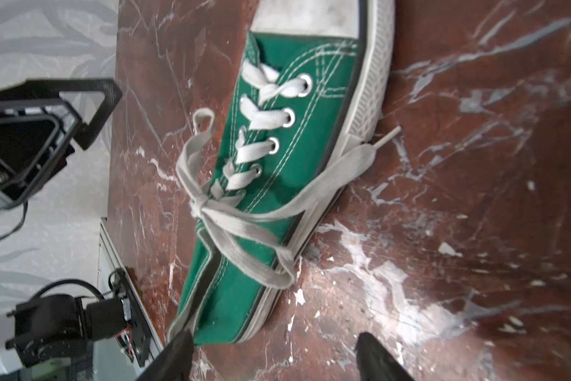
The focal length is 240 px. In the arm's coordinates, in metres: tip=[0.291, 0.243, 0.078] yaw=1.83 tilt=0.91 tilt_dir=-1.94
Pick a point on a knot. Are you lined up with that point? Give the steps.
Knot: pixel (198, 202)
Where the gripper would land if lowered vertically: (350, 298)
Gap right in the image ≈ -0.057 m
Gap up in the image ≈ 0.053 m
Image right, in the arm's axes = (cos(yaw), sin(yaw)) = (cos(1.83), sin(1.83)) = (-0.256, 0.967)
Image up, in the arm's axes = (-sin(yaw), cos(yaw)) = (-0.967, -0.256)
Move = gap right × image right + gap up × image up = -0.057 × (-0.256, 0.967) + 0.053 × (-0.967, -0.256) = (-0.037, -0.069) m
New position = tip + move = (0.291, 0.243) + (-0.037, -0.069) = (0.254, 0.174) m
Distance to move = √((-0.037)² + (-0.069)²) = 0.078 m
Lined up (within 0.02 m)? 0.078 ≥ 0.02, so no
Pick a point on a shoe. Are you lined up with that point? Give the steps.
Shoe: pixel (294, 151)
Where the gripper would land if lowered vertically: (350, 298)
Gap right in the image ≈ -0.015 m
Gap up in the image ≈ 0.080 m
Image right, in the arm's axes = (cos(yaw), sin(yaw)) = (cos(1.83), sin(1.83)) = (-0.256, 0.967)
Image up, in the arm's axes = (-sin(yaw), cos(yaw)) = (-0.967, -0.256)
Move = gap right × image right + gap up × image up = -0.015 × (-0.256, 0.967) + 0.080 × (-0.967, -0.256) = (-0.074, -0.035) m
New position = tip + move = (0.291, 0.243) + (-0.074, -0.035) = (0.217, 0.208) m
Distance to move = √((-0.074)² + (-0.035)²) = 0.082 m
Lined up (within 0.02 m)? 0.082 ≥ 0.02, so no
